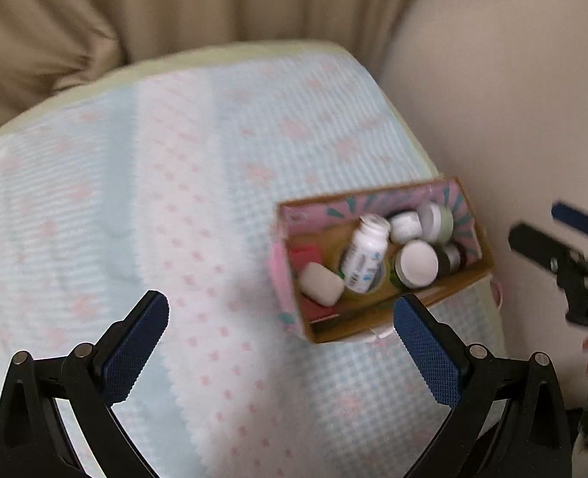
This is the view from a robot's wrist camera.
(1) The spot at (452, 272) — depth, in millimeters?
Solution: 374
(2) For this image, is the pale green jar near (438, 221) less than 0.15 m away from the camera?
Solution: no
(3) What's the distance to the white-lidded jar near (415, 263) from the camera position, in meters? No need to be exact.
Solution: 0.36
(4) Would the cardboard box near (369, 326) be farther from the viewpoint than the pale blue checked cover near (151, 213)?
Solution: no
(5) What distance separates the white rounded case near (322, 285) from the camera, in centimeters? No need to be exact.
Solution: 32
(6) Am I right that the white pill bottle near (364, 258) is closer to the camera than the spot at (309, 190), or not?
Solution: yes
